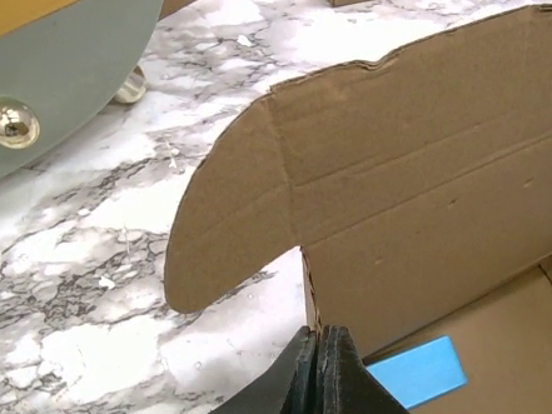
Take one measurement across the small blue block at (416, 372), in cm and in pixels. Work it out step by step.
True size ≈ 2.8 cm
Edges: (408, 351), (428, 400)
Size in the image = √((428 - 408)² + (400 - 351)²) = 53 px
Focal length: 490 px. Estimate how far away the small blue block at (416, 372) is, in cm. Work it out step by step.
Depth = focal length × true size / size in the image = 490 × 2.8 / 53 = 25.9 cm
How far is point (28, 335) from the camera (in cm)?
25.1
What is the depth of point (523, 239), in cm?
22.4
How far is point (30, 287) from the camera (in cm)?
26.1
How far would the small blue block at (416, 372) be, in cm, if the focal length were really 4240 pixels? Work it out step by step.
Depth = focal length × true size / size in the image = 4240 × 2.8 / 53 = 224.0 cm
